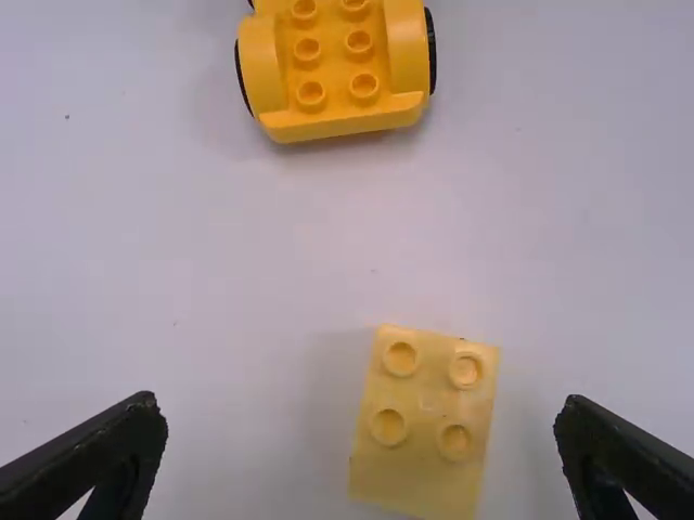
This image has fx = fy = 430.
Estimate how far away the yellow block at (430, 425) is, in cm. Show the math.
Physical size ≈ 3.1 cm
Edge pixels: (360, 412), (487, 437)
Apparent size = √((487 - 360)² + (437 - 412)²) = 129 px
Distance = focal length × physical size / apparent size = 430 × 3.1 / 129 = 10.3 cm
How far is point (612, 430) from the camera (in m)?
0.075
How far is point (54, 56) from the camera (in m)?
0.169
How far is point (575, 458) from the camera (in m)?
0.087
